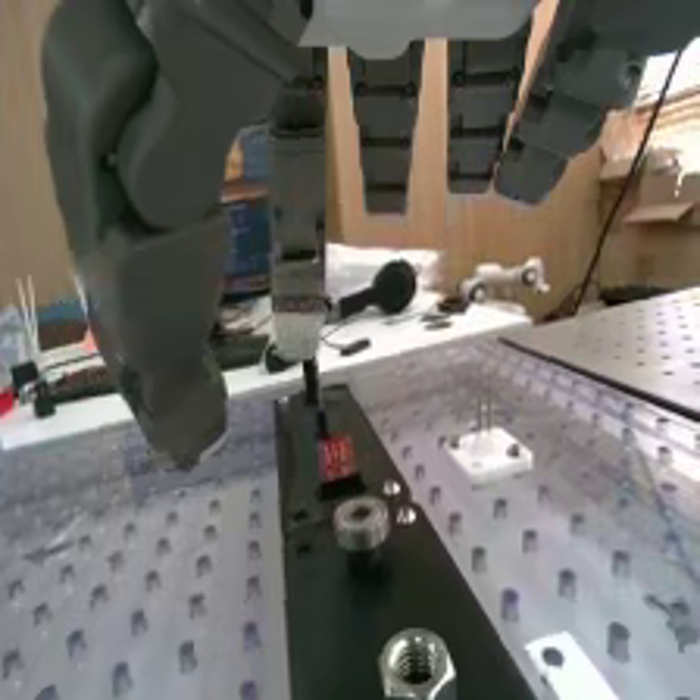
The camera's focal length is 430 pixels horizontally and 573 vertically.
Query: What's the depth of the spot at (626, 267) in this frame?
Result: 286.0 cm from the camera.
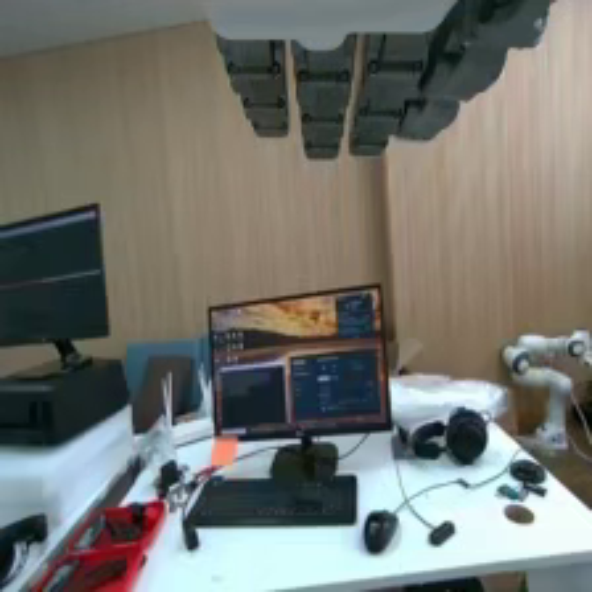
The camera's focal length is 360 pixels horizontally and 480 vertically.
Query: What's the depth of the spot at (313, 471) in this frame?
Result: 103.7 cm from the camera.
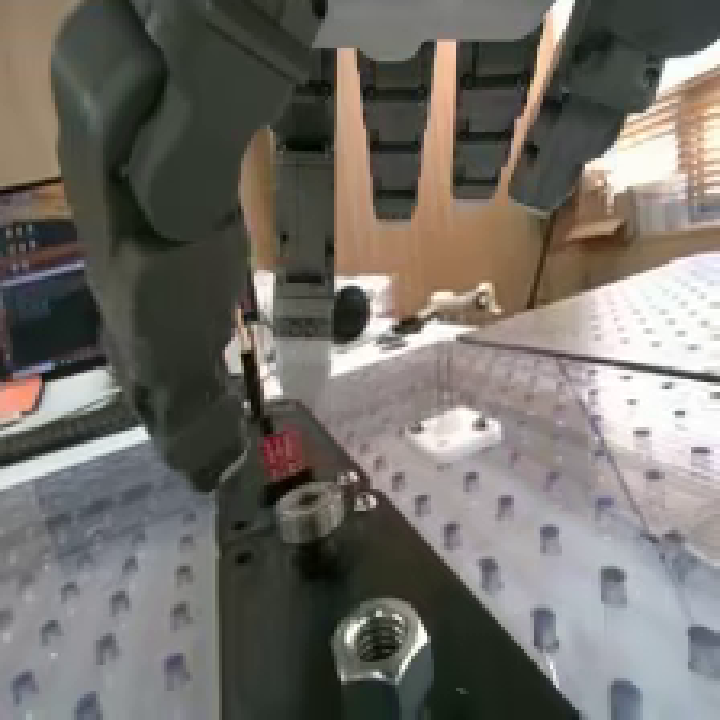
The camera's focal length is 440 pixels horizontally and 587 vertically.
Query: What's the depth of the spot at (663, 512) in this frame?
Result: 14.6 cm from the camera.
